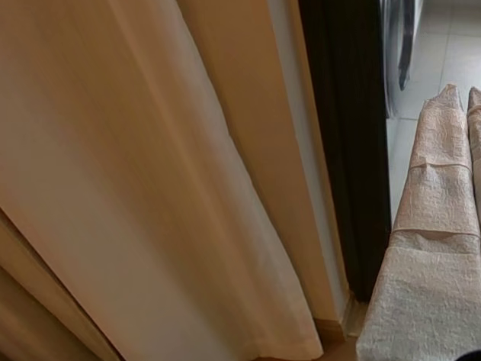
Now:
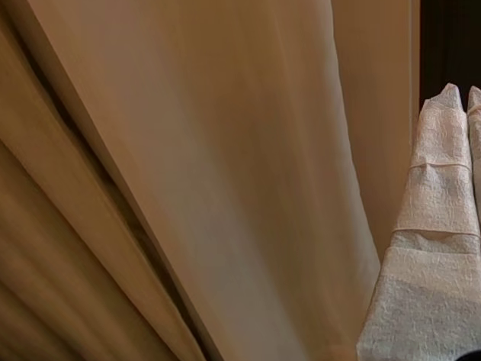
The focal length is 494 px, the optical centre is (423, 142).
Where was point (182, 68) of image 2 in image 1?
[40, 58]
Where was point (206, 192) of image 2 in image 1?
[84, 181]
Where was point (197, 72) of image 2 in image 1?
[57, 63]
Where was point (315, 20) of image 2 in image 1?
[164, 12]
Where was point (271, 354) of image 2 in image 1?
[181, 344]
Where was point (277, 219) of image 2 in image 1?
[171, 210]
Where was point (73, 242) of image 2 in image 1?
out of view
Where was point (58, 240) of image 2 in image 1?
out of view
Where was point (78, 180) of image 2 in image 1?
out of view
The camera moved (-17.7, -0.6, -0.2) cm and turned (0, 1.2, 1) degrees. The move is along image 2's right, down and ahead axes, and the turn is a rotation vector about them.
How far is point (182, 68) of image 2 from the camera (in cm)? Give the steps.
Same point in image 1: (40, 58)
Lens distortion: too large to triangulate
Depth ≈ 52.8 cm
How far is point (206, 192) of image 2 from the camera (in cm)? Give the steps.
Same point in image 1: (84, 181)
Lens distortion: too large to triangulate
Depth ≈ 62.5 cm
